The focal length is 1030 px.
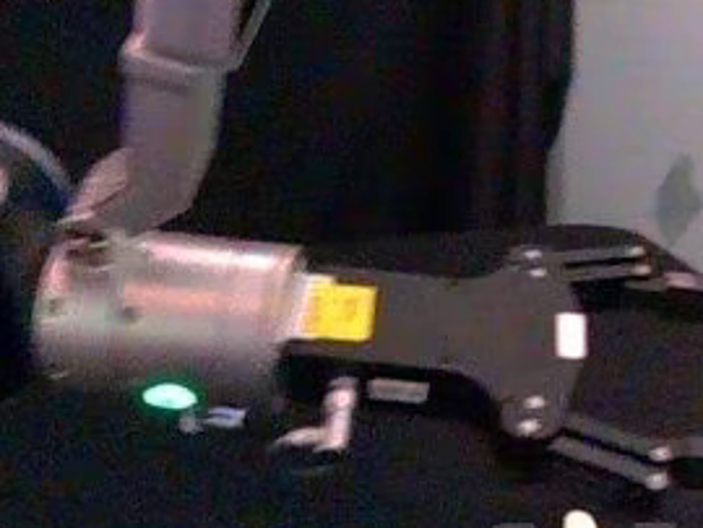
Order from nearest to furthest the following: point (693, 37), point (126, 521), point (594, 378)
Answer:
1. point (126, 521)
2. point (594, 378)
3. point (693, 37)

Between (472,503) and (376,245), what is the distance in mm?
347

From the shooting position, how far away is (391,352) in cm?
33.0

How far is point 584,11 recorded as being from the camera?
895 millimetres

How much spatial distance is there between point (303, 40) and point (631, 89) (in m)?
0.29

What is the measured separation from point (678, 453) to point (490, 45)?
2.203 ft

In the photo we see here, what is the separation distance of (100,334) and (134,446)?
0.798 feet

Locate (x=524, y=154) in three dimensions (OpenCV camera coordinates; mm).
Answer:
(165, -105, 965)

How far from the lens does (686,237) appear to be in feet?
2.53

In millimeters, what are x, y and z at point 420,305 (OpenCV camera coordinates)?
(24, 14, 344)

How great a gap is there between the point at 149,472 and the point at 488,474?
169mm

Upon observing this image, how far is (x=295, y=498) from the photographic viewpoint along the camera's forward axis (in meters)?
0.51

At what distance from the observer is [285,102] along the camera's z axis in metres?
0.94

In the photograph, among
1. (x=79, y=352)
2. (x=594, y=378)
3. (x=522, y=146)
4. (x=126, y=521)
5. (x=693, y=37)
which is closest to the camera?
(x=79, y=352)

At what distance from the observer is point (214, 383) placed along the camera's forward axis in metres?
0.34

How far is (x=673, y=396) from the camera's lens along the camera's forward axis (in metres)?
0.58

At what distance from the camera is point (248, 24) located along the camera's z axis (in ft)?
0.88

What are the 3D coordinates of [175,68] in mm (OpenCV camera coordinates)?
(-43, -49, 266)

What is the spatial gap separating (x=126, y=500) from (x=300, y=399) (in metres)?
0.21

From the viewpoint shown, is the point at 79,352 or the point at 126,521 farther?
the point at 126,521

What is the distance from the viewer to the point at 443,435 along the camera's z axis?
1.817 feet

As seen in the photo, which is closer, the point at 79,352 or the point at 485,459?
the point at 79,352
